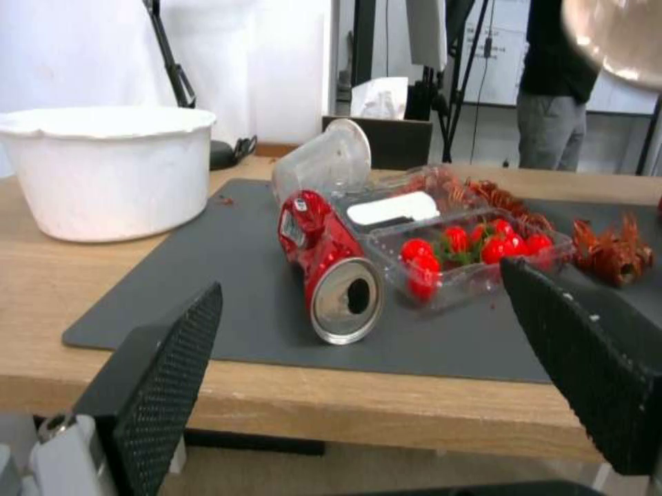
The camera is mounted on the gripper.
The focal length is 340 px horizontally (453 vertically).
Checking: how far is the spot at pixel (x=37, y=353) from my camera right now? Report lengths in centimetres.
22.3cm
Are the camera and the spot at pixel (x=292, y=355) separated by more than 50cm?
nope
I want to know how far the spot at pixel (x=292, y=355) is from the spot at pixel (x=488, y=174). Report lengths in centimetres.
65.2cm
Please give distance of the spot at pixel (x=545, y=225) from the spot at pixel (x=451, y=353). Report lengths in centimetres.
24.2cm
